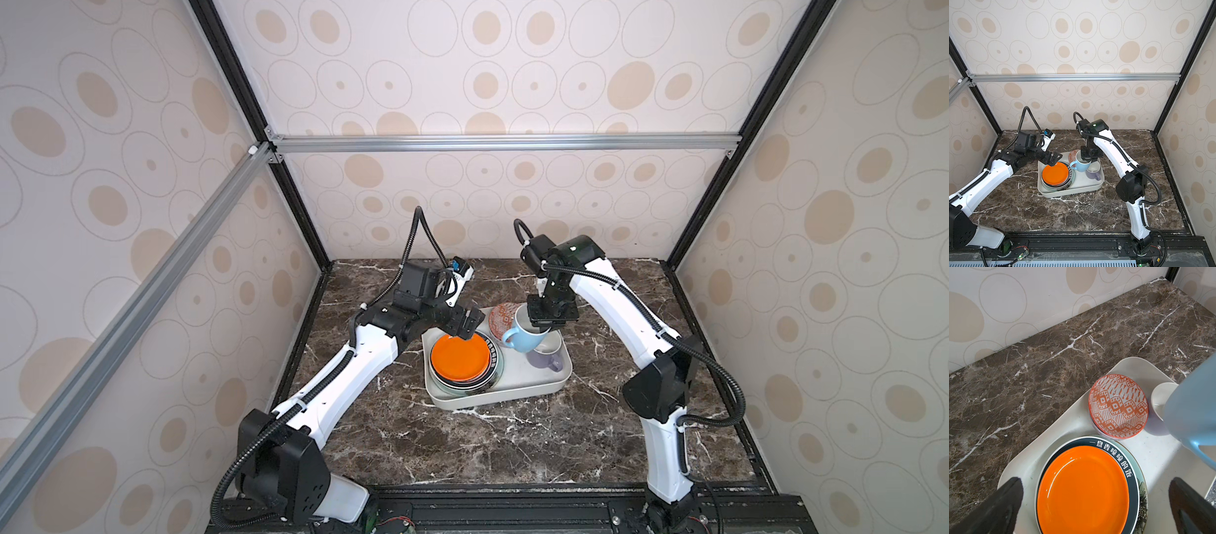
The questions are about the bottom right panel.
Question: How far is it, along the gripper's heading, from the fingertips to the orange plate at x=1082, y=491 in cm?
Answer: 10.5 cm

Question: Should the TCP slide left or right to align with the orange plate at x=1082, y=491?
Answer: Left

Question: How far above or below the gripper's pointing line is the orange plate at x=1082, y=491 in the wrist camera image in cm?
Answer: Down: 15.9 cm

